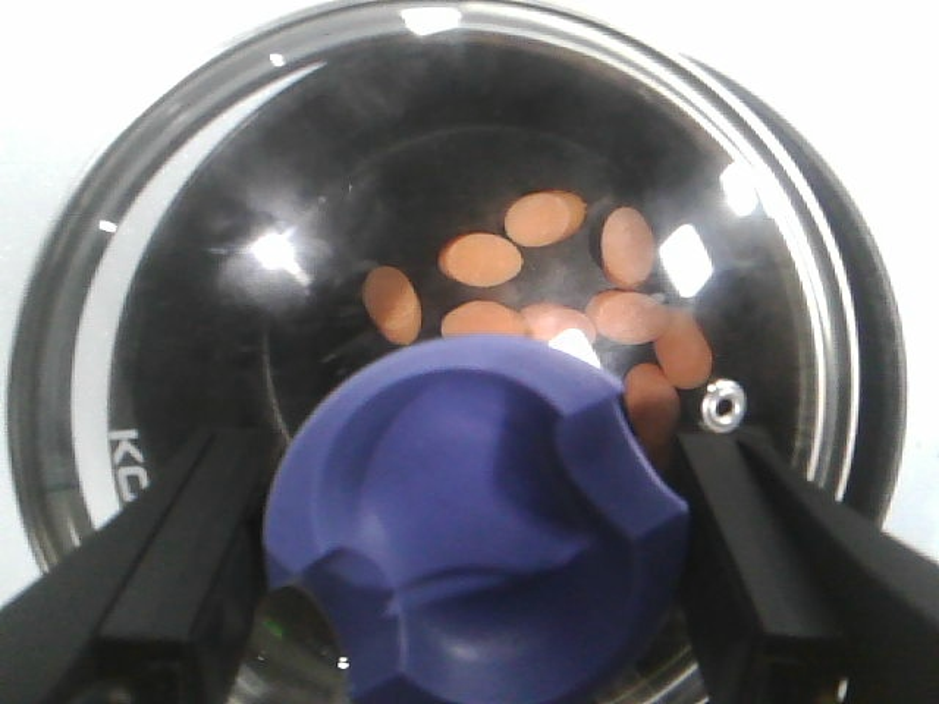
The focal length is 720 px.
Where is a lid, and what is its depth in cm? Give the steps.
Pixel: (266, 241)
Endpoints: (29, 298), (827, 224)
Apparent size = sqrt((827 - 29)^2 + (298 - 224)^2) = 801 px
True size: about 22.9 cm
Depth = focal length * true size / apparent size = 720 * 22.9 / 801 = 20.6 cm
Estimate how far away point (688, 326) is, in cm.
22.5
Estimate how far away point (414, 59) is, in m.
0.21
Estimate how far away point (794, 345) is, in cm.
22.4
